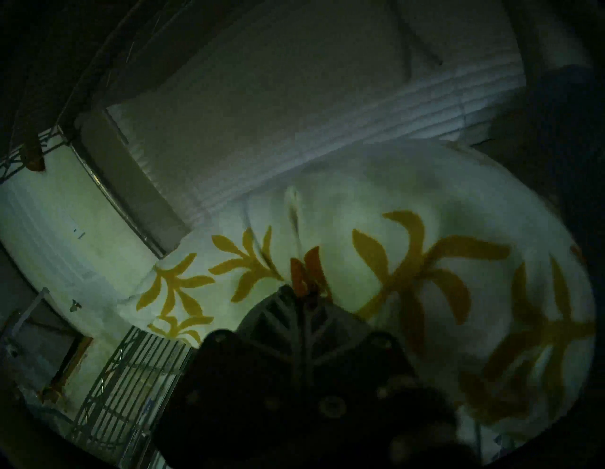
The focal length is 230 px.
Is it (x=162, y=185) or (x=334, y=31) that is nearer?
(x=334, y=31)

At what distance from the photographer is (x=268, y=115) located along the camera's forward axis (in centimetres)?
40.8

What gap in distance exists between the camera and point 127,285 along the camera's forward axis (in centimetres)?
73.6

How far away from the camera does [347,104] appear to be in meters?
0.371

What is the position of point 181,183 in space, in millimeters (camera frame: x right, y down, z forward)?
(-281, -108, 531)

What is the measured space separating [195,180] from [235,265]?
448 mm

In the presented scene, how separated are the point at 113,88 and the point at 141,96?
0.132 meters

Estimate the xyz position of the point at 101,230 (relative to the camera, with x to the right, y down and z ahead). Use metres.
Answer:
(-0.571, 0.006, 0.590)

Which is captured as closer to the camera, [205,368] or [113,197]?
[205,368]

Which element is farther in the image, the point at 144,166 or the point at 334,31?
the point at 144,166

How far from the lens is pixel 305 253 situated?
121 millimetres

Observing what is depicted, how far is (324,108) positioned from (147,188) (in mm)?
457

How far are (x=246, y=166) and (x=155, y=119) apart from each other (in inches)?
8.80

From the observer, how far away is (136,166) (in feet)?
1.704

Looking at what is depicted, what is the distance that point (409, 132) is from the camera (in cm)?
37.8

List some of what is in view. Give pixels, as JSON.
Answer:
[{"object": "white cushion", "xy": [425, 212]}]

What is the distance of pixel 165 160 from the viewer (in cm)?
50.3

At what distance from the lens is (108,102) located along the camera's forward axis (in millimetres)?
341
